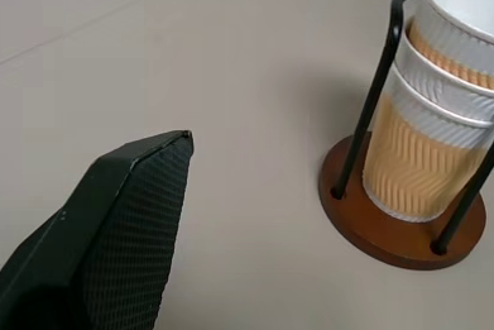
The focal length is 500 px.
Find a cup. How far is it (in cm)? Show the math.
Pixel: (425, 151)
Opposite edges: (372, 129), (465, 183)
Size in pixels = √((465 - 372)² + (183 - 129)²) = 108 px
True size ≈ 5.7 cm
Distance from the camera = focal length · true size / size in pixels = 500 · 5.7 / 108 = 26.4 cm
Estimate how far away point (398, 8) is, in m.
0.242
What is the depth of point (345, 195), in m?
0.295
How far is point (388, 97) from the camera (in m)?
0.261
